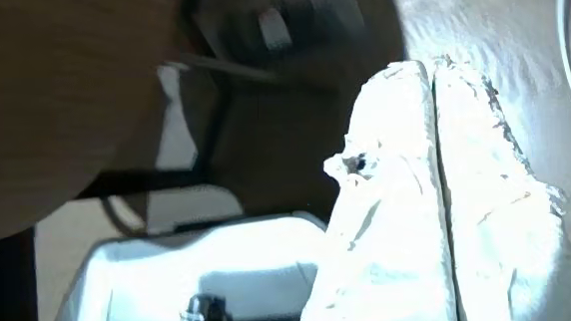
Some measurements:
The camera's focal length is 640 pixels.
Of the two, point (447, 182) and point (166, 295), the one nearest the camera is point (447, 182).
The z-distance from the camera to point (230, 82) is 95.5 cm.
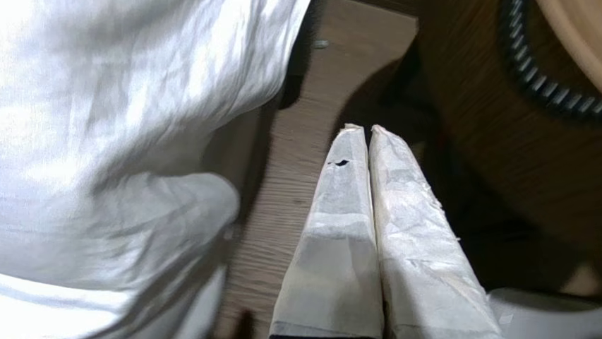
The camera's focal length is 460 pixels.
Of the two, point (133, 211) and point (534, 273), the one nearest the camera is point (133, 211).
The z-distance from the camera to point (500, 150) is 32.2 cm.
